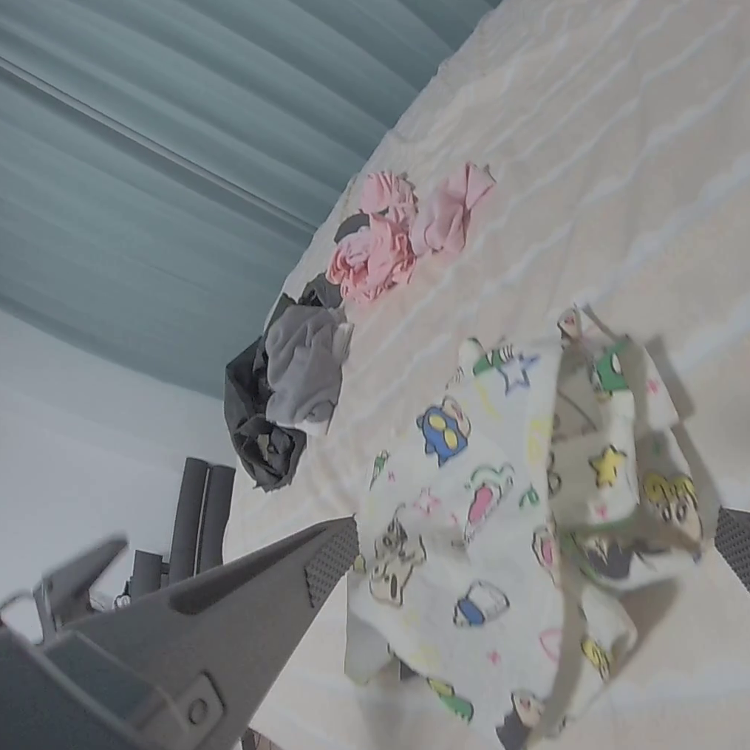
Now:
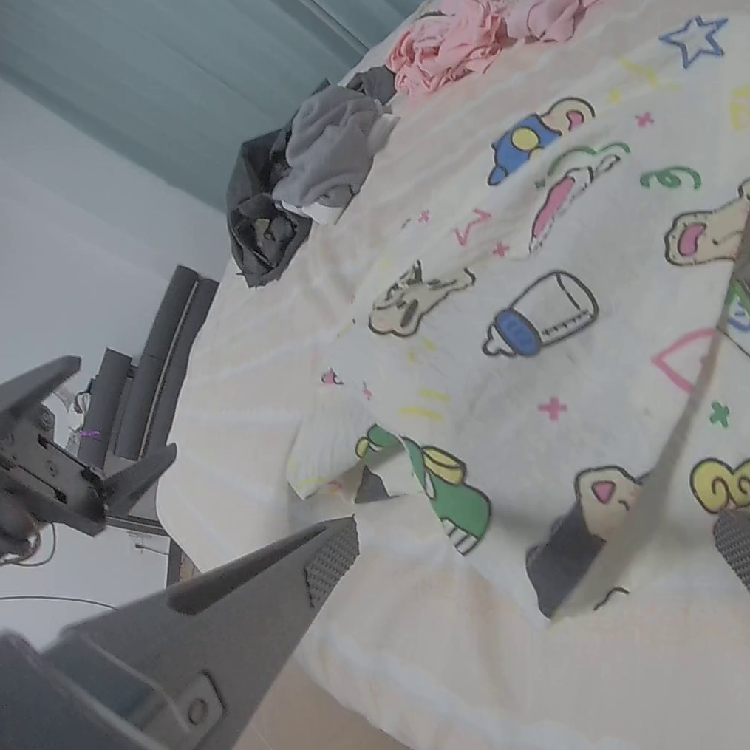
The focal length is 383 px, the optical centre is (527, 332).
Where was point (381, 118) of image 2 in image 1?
[339, 329]
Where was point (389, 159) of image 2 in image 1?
[354, 373]
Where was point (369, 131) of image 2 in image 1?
[331, 345]
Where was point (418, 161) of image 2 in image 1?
[376, 380]
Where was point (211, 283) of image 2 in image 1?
[225, 470]
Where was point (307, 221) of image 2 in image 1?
[301, 433]
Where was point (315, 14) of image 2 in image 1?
[259, 207]
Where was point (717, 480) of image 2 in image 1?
[593, 649]
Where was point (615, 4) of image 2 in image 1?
[489, 205]
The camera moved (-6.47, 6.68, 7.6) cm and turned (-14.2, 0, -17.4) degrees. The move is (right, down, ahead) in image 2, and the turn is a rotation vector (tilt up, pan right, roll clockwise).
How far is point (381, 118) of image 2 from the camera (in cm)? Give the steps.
In image 1: (339, 329)
Lens distortion: too large to triangulate
Estimated depth ~ 48.3 cm
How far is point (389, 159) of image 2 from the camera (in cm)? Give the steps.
In image 1: (354, 373)
Lens distortion: too large to triangulate
Estimated depth ~ 42.4 cm
